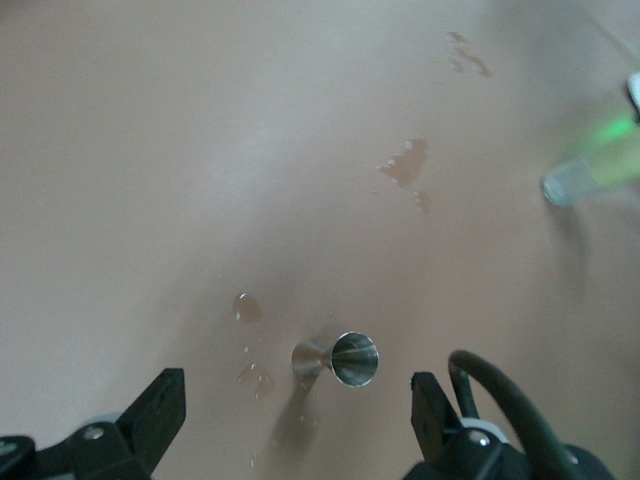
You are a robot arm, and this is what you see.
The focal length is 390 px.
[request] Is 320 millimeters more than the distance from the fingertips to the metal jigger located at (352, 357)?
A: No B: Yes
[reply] B
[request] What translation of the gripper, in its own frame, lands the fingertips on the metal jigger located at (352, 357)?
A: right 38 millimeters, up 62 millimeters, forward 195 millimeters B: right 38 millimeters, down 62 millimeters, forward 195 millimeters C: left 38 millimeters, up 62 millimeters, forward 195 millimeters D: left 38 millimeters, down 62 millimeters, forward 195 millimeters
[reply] B
